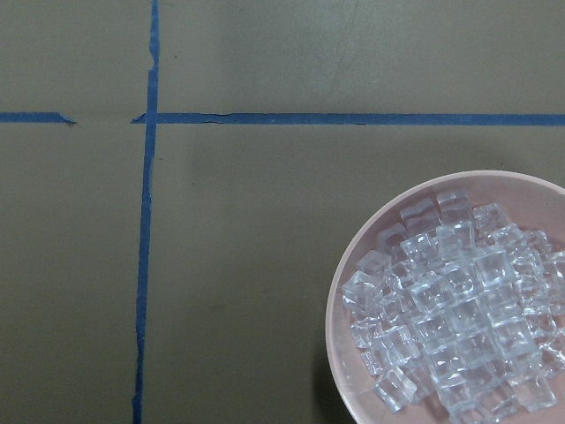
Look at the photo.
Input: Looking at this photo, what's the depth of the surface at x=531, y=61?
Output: 35.5 cm
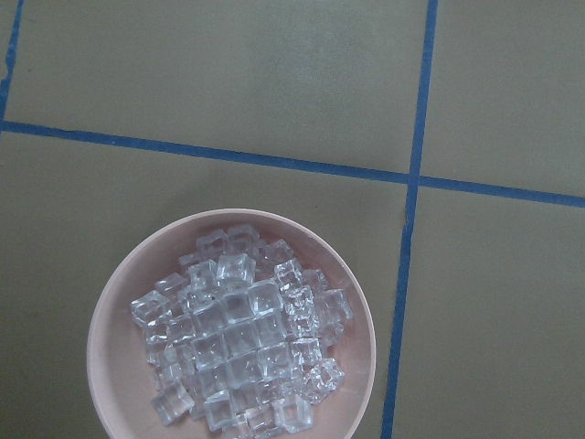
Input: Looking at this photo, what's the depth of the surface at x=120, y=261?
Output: 39.8 cm
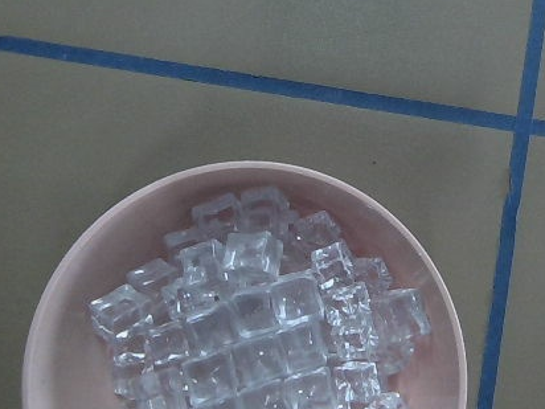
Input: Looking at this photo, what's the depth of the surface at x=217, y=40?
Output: 39.1 cm
